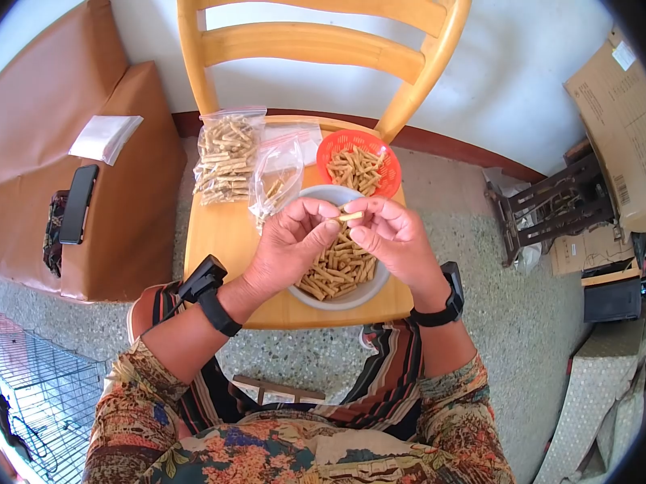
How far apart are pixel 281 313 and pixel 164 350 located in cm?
20.0

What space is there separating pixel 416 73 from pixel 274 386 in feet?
2.911

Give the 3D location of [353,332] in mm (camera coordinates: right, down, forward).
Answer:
(110, 315, 826)

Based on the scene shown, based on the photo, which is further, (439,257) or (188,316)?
(439,257)

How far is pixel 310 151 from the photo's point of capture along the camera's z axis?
1.566 feet

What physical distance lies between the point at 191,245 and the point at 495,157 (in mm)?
1435

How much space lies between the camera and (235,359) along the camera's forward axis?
0.724 meters

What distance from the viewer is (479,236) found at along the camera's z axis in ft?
3.386

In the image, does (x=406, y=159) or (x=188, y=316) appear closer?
(x=188, y=316)

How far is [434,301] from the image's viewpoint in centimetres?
27.4

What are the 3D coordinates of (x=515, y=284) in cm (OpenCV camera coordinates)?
(104.1, 22.1, 102.0)

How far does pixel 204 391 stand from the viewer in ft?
1.005

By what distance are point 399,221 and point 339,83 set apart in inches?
23.00

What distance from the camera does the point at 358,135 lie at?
1.538 ft

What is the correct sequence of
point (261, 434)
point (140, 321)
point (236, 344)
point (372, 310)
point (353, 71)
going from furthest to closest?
point (236, 344), point (353, 71), point (372, 310), point (140, 321), point (261, 434)

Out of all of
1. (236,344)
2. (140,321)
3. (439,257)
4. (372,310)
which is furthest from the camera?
(439,257)

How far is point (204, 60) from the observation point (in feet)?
0.894

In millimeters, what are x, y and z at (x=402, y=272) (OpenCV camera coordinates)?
(89, 34, 267)

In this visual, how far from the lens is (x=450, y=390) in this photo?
27.4 centimetres

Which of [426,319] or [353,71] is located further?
[353,71]

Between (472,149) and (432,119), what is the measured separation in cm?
36.0

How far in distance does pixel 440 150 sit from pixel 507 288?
780 millimetres

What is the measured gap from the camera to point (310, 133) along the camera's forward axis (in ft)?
1.590
